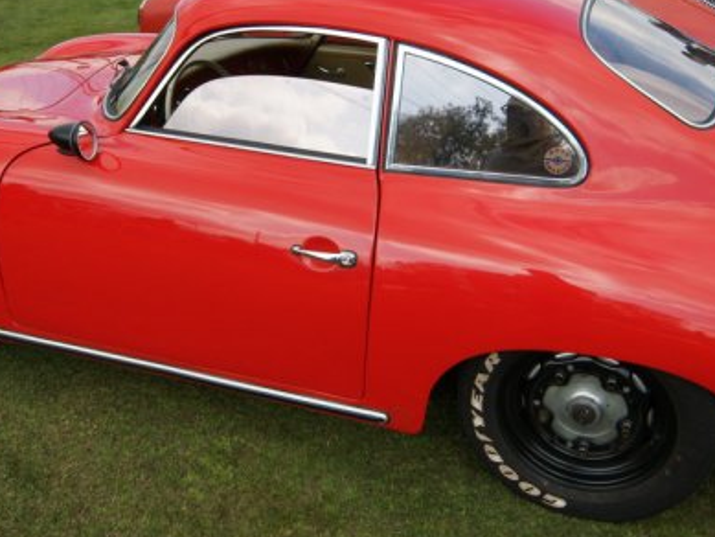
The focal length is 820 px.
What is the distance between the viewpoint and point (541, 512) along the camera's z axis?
8.53 feet

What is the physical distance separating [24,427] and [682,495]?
7.21 ft

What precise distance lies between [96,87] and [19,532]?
1786 mm

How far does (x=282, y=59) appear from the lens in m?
2.64

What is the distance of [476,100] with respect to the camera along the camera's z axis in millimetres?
2329

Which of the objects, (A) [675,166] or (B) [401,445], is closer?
(A) [675,166]

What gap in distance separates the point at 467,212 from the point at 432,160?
0.65ft

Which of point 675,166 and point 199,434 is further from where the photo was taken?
point 199,434

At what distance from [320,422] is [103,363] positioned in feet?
2.68

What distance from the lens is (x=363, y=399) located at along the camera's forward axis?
8.33ft

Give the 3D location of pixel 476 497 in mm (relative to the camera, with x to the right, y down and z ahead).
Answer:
(382, 728, 2658)

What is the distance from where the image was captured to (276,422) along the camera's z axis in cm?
299

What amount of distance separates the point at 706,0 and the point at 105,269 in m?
4.17

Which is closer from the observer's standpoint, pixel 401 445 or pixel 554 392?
pixel 554 392

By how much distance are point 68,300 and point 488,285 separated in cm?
145

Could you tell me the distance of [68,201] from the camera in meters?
2.65

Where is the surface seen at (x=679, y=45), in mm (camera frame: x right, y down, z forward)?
(1113, -774, 2809)

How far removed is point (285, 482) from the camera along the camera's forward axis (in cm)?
272

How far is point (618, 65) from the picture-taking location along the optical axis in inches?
94.4

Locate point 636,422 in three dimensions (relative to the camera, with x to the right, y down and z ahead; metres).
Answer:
(0.81, 0.44, 2.41)

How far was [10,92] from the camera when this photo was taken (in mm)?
3432
